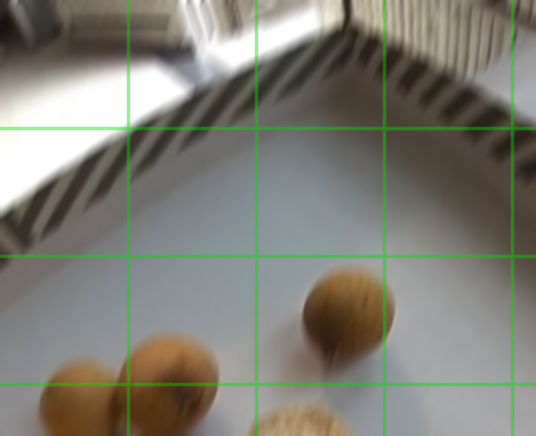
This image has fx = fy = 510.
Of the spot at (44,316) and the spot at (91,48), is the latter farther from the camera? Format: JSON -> {"answer": true}
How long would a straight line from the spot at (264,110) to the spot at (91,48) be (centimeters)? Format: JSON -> {"answer_cm": 222.8}
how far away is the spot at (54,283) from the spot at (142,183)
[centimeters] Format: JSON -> {"answer_cm": 5.0}
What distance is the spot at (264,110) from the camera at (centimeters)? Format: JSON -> {"answer_cm": 19.9}
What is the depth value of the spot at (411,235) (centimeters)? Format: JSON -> {"answer_cm": 16.3}
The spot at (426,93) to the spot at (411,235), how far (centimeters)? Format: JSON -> {"answer_cm": 5.5}
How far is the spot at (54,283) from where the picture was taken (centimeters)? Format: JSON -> {"answer_cm": 18.1}
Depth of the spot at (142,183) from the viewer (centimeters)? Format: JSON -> {"answer_cm": 18.7}
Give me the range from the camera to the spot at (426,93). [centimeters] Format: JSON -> {"answer_cm": 17.7}
